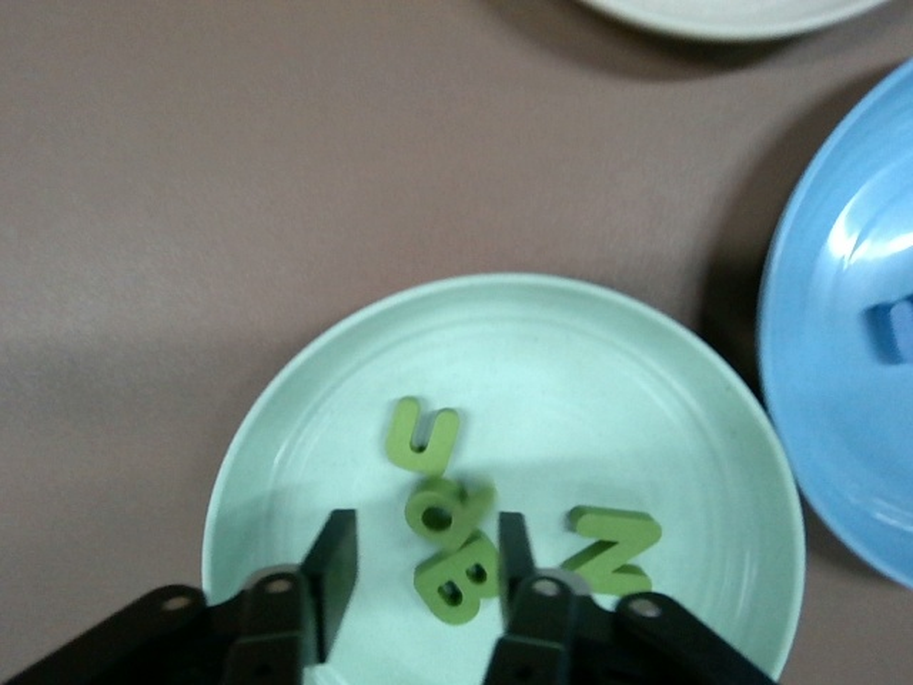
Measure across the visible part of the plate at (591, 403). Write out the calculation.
Real size: about 17.7 cm
Edges: (216, 486), (788, 470)
Apparent size = sqrt((788 - 216)^2 + (486 - 470)^2) = 572 px
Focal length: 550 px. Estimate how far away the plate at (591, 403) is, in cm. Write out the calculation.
Depth = focal length * real size / apparent size = 550 * 17.7 / 572 = 17.0 cm
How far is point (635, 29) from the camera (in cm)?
18.7
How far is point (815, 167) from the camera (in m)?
0.162
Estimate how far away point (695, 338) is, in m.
0.164
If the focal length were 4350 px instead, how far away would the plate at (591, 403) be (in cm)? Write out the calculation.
Depth = focal length * real size / apparent size = 4350 * 17.7 / 572 = 134.6 cm
